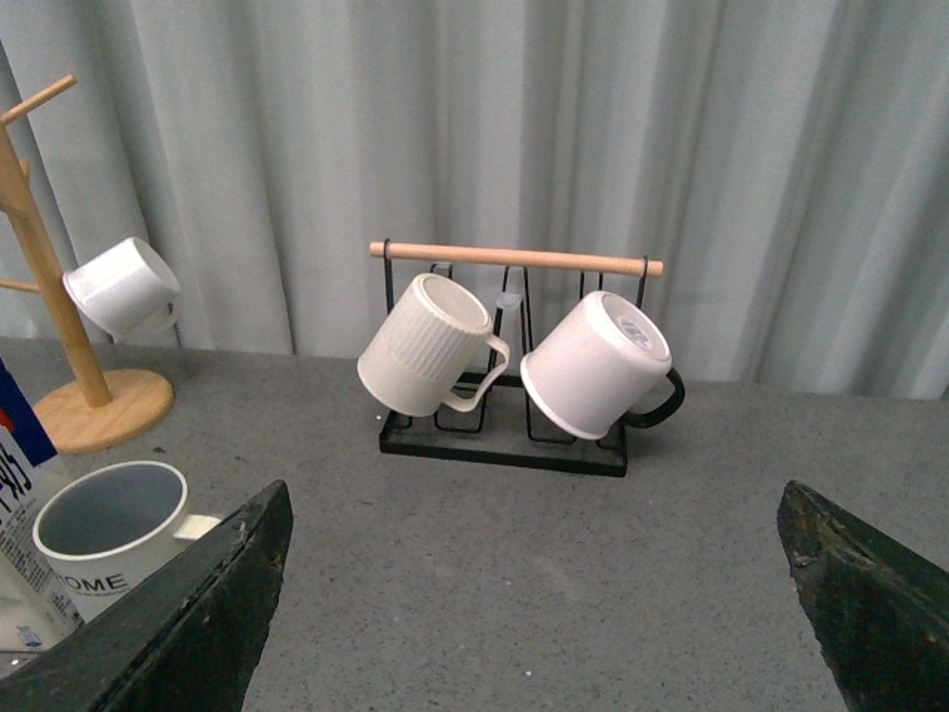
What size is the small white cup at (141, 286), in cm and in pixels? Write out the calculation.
Physical size ≈ 8.3 cm
Opposite edges: (88, 316), (171, 270)
Size in pixels = √((171 - 88)² + (316 - 270)²) = 95 px
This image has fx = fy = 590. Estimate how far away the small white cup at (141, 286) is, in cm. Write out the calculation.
Distance = focal length × physical size / size in pixels = 590 × 8.3 / 95 = 51.5 cm
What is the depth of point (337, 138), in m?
0.570
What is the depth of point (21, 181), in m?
0.463
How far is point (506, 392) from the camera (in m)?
0.637
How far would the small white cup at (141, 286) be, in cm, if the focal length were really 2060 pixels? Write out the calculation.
Distance = focal length × physical size / size in pixels = 2060 × 8.3 / 95 = 180.0 cm
